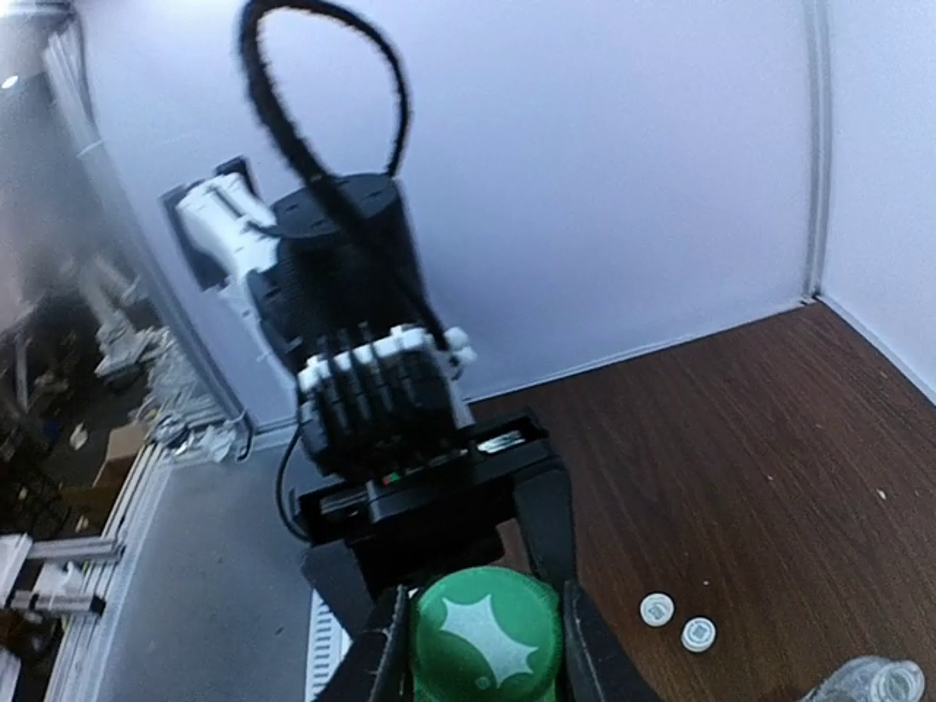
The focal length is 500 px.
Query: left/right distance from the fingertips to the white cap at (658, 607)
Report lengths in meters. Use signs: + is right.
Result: +0.171
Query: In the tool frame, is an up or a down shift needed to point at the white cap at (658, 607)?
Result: down
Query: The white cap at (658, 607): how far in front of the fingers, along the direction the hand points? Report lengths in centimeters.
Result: 21.0
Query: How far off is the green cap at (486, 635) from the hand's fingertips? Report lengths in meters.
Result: 0.014
